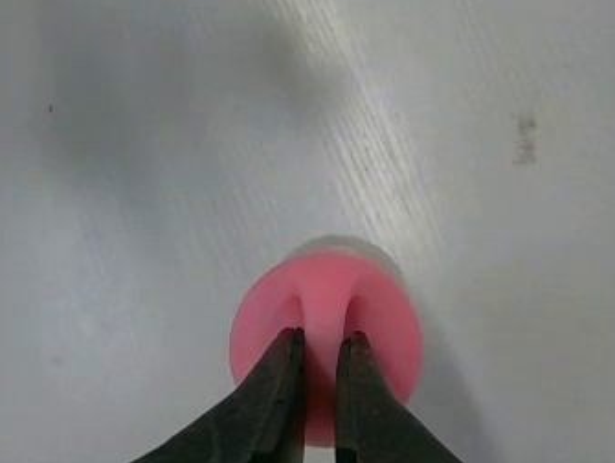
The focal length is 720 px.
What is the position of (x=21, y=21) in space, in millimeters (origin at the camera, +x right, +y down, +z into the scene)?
(-162, -119, 421)

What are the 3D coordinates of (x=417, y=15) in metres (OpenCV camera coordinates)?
(0.058, -0.113, 0.377)

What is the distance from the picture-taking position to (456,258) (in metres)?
0.361

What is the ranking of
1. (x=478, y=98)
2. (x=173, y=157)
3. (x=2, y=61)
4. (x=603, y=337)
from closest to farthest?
(x=603, y=337) < (x=478, y=98) < (x=173, y=157) < (x=2, y=61)

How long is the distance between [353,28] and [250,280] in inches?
5.64

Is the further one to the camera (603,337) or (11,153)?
(11,153)

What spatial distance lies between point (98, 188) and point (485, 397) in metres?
0.234

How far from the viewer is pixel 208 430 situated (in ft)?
0.300

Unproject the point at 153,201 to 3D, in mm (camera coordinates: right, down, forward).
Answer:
(-83, -16, 395)

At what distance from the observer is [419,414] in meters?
0.357

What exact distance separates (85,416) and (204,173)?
14.5 centimetres

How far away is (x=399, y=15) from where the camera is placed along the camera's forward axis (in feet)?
1.244

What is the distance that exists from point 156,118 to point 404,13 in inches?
5.68

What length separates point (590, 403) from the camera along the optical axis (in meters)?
0.342

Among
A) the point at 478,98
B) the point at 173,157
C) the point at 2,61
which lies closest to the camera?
the point at 478,98

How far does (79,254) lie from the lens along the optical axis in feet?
1.314

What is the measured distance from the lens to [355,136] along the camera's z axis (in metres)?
0.377

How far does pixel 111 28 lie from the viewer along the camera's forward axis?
41.0 centimetres

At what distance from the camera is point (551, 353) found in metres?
0.348

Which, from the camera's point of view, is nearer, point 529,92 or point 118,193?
point 529,92

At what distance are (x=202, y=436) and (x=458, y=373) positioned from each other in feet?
0.930

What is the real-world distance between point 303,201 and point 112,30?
0.146 meters

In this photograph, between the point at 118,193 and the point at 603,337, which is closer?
the point at 603,337
